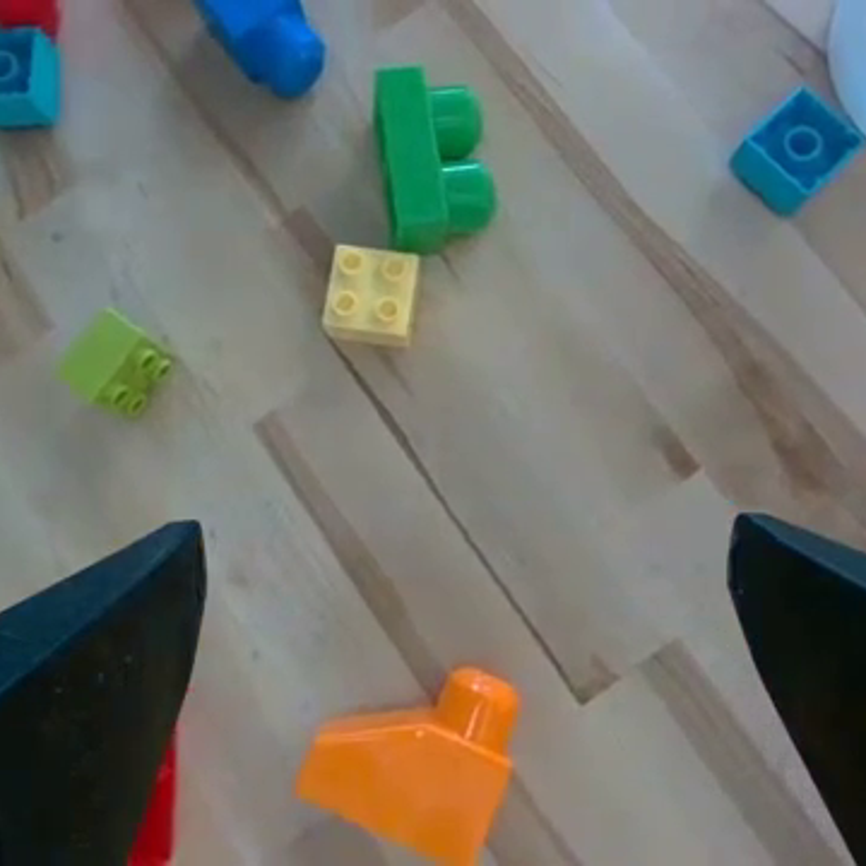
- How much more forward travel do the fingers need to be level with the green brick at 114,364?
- Estimated 17.4 cm.
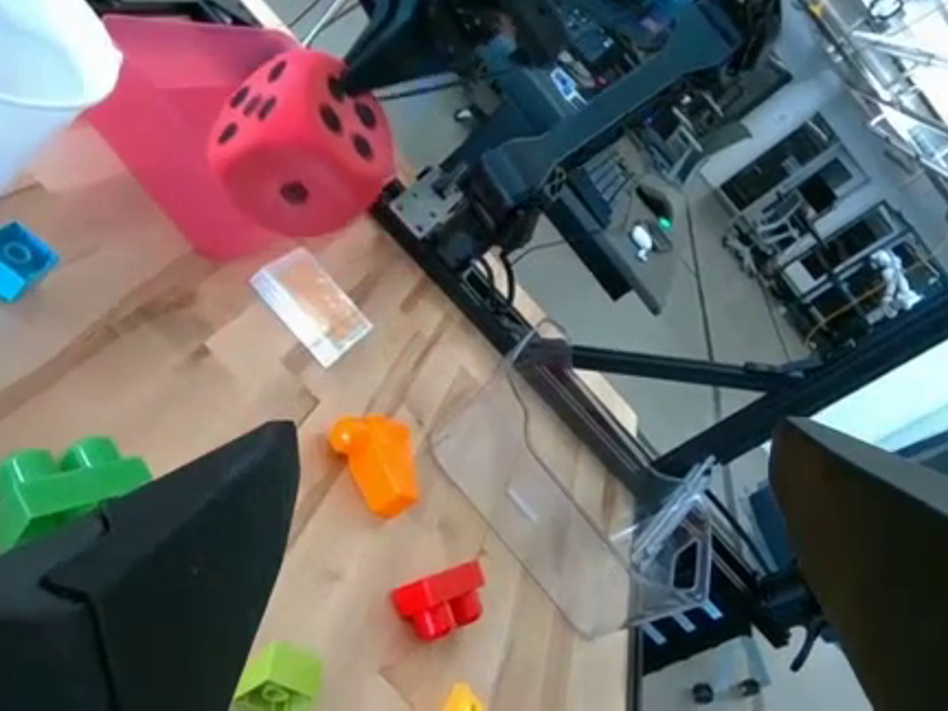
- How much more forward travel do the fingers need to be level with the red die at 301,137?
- Estimated 29.5 cm.
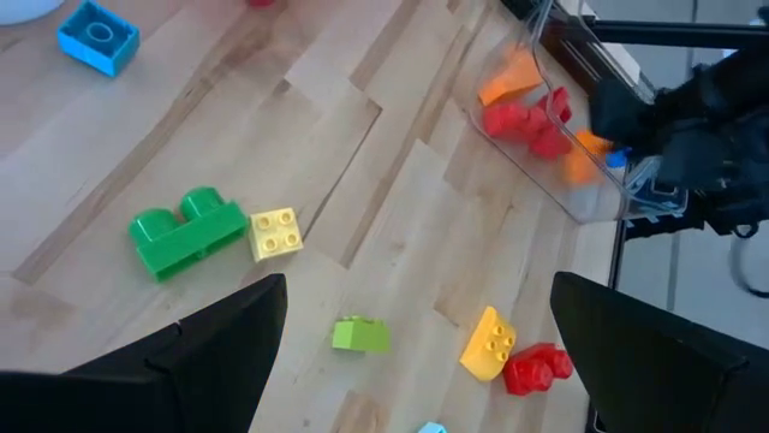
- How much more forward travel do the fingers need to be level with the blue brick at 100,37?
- Estimated 17.8 cm.
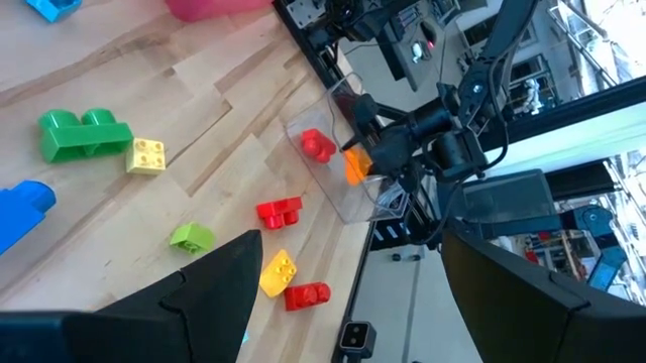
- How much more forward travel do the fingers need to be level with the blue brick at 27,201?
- Estimated 12.4 cm.
